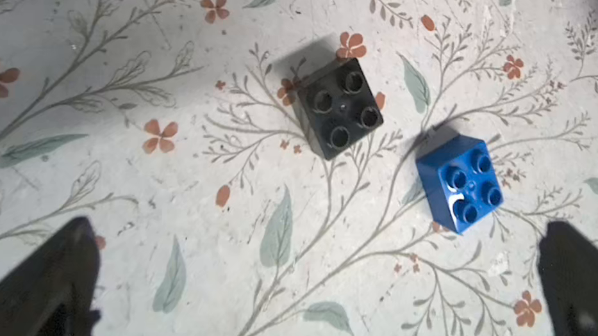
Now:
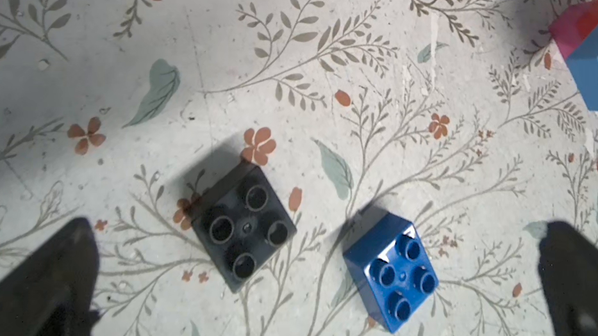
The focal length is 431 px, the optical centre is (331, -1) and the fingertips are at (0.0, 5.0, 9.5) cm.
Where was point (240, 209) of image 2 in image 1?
[338, 92]
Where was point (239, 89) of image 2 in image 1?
out of view
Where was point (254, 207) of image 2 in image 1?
[352, 90]
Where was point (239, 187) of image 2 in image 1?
[338, 72]
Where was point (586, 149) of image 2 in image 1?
out of view
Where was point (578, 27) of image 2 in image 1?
out of view
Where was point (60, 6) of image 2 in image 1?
out of view
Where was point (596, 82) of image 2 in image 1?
out of view
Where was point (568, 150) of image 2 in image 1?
out of view
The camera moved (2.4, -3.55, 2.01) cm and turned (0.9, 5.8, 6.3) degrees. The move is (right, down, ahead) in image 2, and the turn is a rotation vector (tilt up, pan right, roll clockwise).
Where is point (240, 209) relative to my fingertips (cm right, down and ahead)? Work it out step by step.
Same point in image 1: (338, 92)
Lens distortion: small
Corrected for the turn = (338, 92) rotated by (-0.9, -5.8, -6.3) degrees = (305, 100)
Disparity in y = 100 − 209 = -109 px
Pixels from centre = 100 − (-1) = 101 px
Depth = (focal length × move down − pixels from centre × move ahead) ÷ disparity = (431 × (-3.55) − 101 × 2.01) ÷ (-109) = (-1530.05 − 203.01) ÷ (-109) = -1733.06 ÷ (-109) = 15.9 cm
Right of the camera ≈ -3.4 cm
Down from the camera ≈ 7.3 cm
Offset = (right, down, depth) − fingertips = (-3.4, 7.3, 15.9) − (0.0, 5.0, 9.5) = (-3.4, 2.3, 6.4) cm
If I closed now, would that point be between the fingertips? no
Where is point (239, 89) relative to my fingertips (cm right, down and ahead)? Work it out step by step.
Same point in image 1: out of view, so can't triangulate
Depth ≈ 19.5 cm
Right of the camera ≈ -4.1 cm
Down from the camera ≈ 3.8 cm
Offset = (right, down, depth) − fingertips = (-4.1, 3.8, 19.5) − (0.0, 5.0, 9.5) = (-4.1, -1.2, 10.0) cm
If I closed now, would that point be between the fingertips? no
